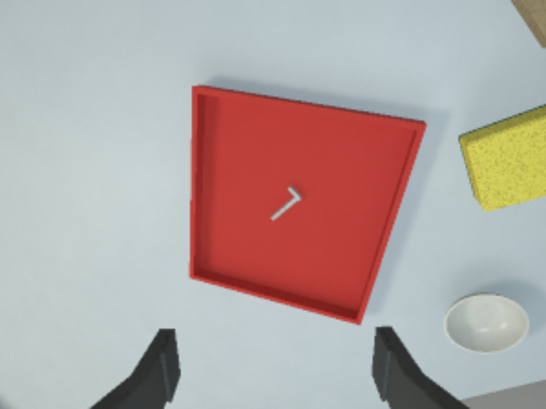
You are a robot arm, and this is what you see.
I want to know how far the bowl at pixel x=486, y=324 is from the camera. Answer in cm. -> 40.8 cm
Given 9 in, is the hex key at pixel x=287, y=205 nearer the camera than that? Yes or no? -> no
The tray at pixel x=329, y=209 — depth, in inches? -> 16.0 in
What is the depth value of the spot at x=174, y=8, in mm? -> 374 mm
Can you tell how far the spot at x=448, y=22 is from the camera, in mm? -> 320 mm
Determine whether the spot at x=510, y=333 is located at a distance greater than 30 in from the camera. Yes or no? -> no
